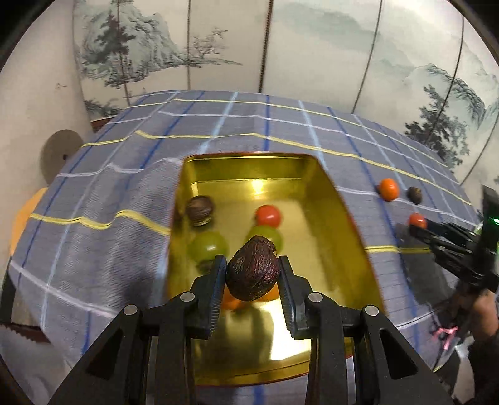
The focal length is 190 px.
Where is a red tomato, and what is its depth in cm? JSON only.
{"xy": [267, 214], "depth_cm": 20.2}
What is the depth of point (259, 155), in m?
0.239
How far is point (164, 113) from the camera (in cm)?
40.2
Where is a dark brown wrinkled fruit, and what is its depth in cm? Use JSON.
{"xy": [253, 270], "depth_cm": 9.7}
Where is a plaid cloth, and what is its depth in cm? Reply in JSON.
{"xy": [90, 253], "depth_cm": 17.4}
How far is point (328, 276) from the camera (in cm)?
19.1
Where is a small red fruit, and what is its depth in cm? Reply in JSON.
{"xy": [389, 190], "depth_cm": 26.1}
